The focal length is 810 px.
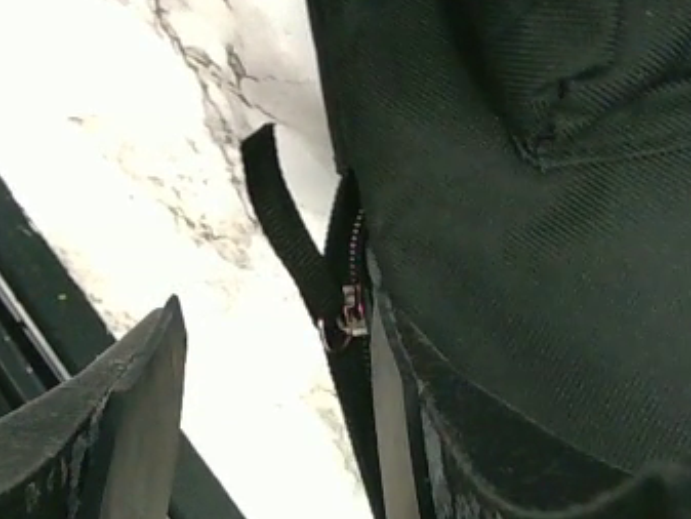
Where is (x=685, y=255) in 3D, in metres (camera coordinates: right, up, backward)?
(0.065, 0.001, -0.158)

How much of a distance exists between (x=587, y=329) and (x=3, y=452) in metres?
0.114

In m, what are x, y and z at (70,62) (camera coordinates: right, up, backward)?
(-0.107, 0.077, -0.305)

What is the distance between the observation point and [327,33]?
0.174 meters

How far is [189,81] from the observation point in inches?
11.61

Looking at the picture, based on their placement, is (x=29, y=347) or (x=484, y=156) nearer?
(x=484, y=156)

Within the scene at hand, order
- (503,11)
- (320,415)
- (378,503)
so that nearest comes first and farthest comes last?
(503,11), (378,503), (320,415)

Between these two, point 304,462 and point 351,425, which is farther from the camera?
point 304,462

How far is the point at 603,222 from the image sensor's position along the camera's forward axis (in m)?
0.161

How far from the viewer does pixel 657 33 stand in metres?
0.150

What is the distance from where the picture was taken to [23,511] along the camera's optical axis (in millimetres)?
68

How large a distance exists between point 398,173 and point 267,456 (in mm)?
159

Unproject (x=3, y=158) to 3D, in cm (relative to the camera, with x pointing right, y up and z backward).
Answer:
(-13.7, 4.0, -31.3)

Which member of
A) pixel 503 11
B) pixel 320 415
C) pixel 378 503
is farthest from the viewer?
pixel 320 415

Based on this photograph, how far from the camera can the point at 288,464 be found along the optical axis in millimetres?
291

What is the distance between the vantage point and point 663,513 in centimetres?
3.9

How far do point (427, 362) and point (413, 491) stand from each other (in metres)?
0.021

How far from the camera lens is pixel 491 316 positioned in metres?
0.164

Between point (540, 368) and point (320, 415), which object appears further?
point (320, 415)

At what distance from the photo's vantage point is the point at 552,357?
0.530ft

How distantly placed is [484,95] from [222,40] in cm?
15.6

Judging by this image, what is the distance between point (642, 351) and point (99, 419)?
10.8 centimetres
